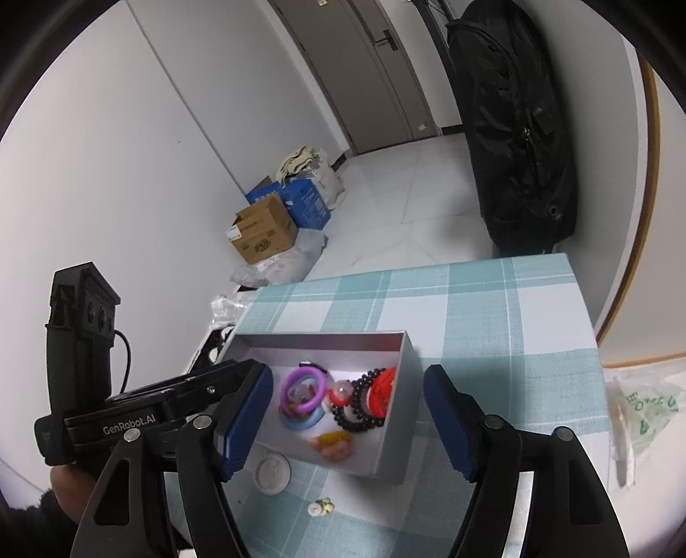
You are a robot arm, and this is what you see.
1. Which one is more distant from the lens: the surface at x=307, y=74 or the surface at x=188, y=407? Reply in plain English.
Farther: the surface at x=307, y=74
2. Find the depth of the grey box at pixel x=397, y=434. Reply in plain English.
Close to 14.7 cm.
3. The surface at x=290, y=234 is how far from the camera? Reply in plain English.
Somewhere near 116.5 cm.
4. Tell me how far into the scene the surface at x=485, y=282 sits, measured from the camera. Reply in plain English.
The camera is 24.8 cm from the surface at x=485, y=282.
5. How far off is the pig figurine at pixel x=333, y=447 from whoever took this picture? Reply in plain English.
Looks like 17.9 cm.
